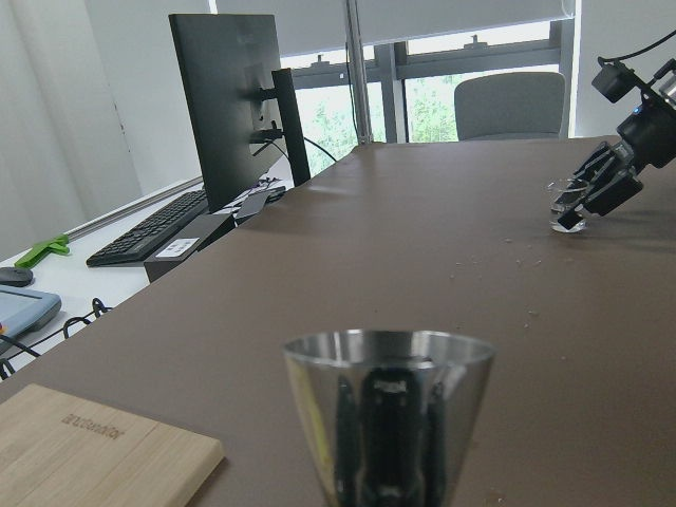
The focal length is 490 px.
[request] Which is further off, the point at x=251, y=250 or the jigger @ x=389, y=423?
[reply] My answer is the point at x=251, y=250.
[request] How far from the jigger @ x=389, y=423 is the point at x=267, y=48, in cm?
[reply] Roughly 114.8 cm in a straight line.
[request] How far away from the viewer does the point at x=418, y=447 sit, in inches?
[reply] Maybe 5.1 in.
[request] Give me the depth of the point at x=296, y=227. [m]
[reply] About 0.828 m from the camera.
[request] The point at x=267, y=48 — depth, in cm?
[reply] The depth is 113.4 cm.
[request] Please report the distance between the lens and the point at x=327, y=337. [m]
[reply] The depth is 0.194 m.
